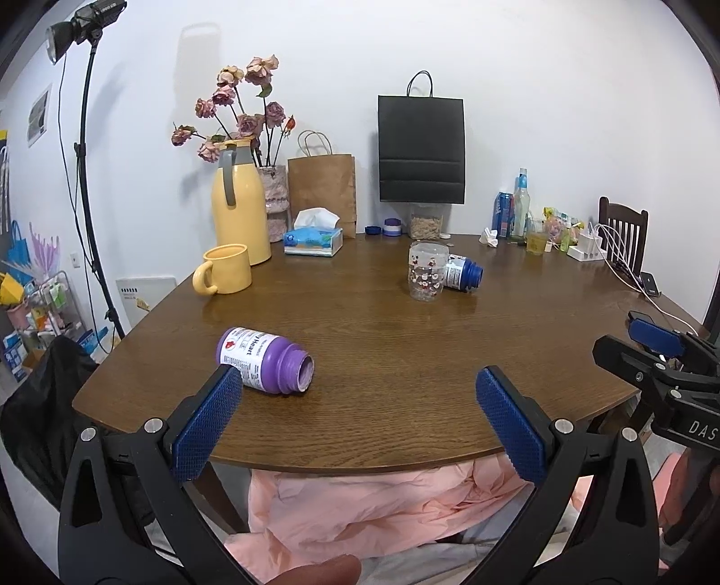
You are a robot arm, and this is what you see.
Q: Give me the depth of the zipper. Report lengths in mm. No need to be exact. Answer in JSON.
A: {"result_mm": null}
Q: At which pixel can you see a purple bottle, and how far away, in mm? Answer in JSON.
A: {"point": [266, 360], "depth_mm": 257}
